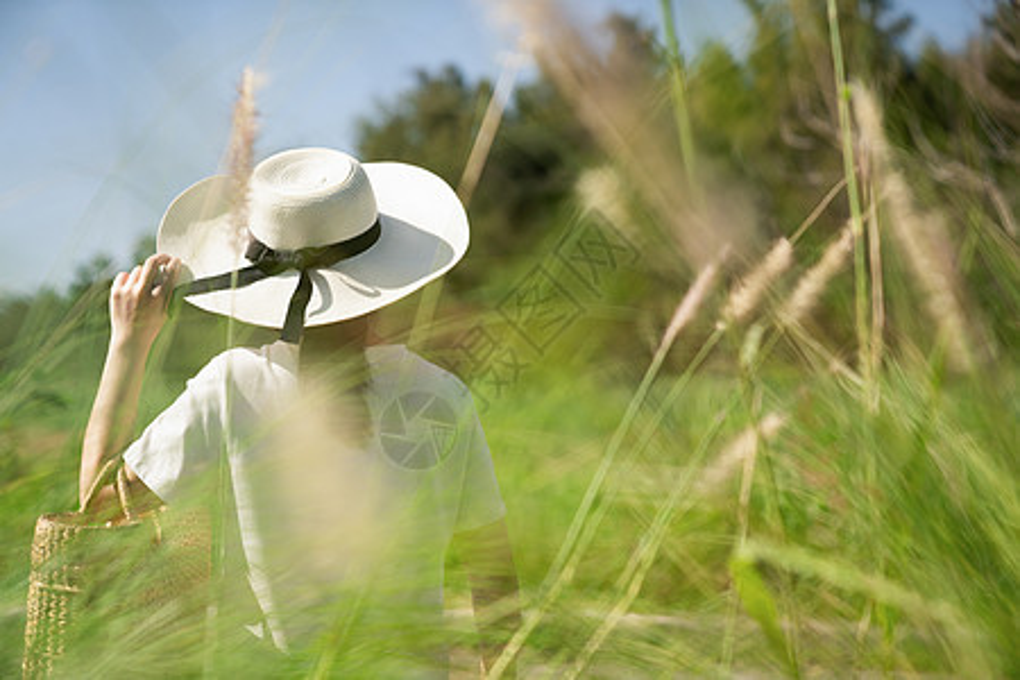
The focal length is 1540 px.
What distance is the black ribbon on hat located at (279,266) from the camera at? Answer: 2.00 m, roughly.
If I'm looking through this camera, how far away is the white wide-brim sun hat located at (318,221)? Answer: Around 2.01 m.
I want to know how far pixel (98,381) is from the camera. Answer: I'd say 1.84 m.
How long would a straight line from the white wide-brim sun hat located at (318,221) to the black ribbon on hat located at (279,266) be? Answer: Somewhere around 0.08 m.
